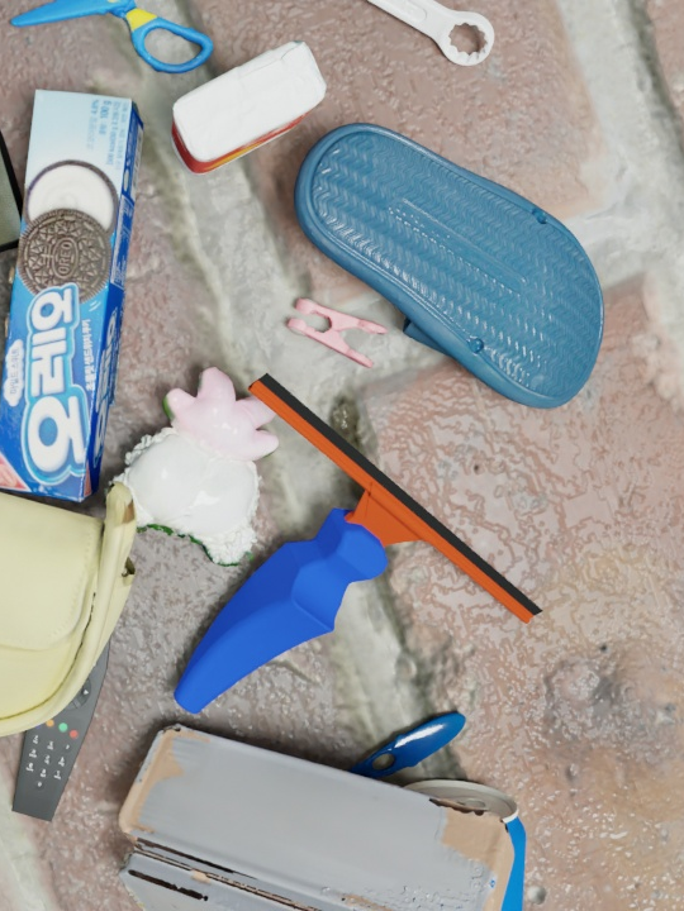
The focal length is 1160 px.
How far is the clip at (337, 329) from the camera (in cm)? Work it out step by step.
Opposite edges: (285, 325), (373, 364)
Physical size ≈ 5.7 cm
Size in the image = √((373 − 285)² + (364 − 325)²) = 96 px
Depth = focal length × physical size ÷ size in the image = 1160 × 5.7 ÷ 96 = 68.9 cm
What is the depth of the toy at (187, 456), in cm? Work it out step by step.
Opposite edges: (215, 367), (138, 527)
Physical size ≈ 10.3 cm
Size in the image = √((215 − 138)² + (527 − 367)²) = 178 px
Depth = focal length × physical size ÷ size in the image = 1160 × 10.3 ÷ 178 = 67.1 cm
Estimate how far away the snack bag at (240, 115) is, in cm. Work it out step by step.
Opposite edges: (175, 145), (320, 70)
Physical size ≈ 8.8 cm
Size in the image = √((320 − 175)² + (145 − 70)²) = 163 px
Depth = focal length × physical size ÷ size in the image = 1160 × 8.8 ÷ 163 = 62.6 cm
